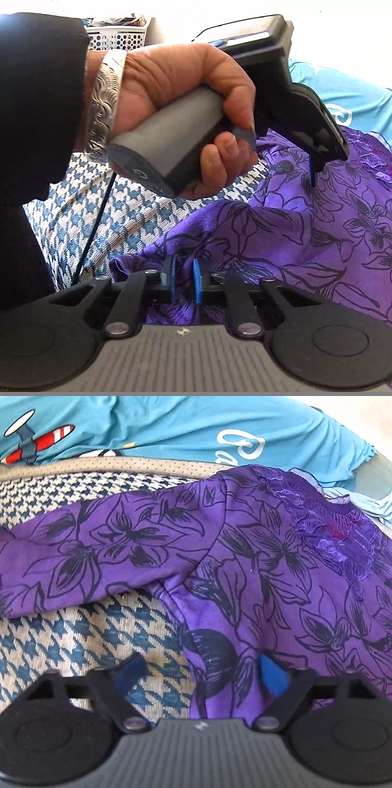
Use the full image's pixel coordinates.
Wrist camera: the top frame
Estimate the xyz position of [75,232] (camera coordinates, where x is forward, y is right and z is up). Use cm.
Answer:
(19.4, -11.6, -3.5)

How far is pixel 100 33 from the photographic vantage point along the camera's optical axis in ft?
1.737

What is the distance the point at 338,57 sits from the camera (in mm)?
433

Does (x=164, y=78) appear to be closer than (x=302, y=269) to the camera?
Yes

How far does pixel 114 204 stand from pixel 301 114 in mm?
194

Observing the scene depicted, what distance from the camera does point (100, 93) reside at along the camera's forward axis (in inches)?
3.16

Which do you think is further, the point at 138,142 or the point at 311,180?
the point at 311,180

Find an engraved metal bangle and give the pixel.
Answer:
(105, 102)

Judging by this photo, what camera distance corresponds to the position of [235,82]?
0.106 meters

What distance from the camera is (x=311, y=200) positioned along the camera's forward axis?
0.223 m

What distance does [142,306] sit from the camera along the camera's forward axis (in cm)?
6.8

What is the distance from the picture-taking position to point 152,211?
21.5cm

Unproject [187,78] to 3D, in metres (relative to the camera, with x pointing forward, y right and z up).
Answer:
(0.100, -0.004, 0.058)

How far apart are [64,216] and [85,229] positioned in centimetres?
3.7

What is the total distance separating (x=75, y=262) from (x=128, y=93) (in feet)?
0.507

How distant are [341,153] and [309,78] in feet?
1.342

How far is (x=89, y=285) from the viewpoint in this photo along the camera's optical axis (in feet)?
0.252

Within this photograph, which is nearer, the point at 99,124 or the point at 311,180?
the point at 99,124
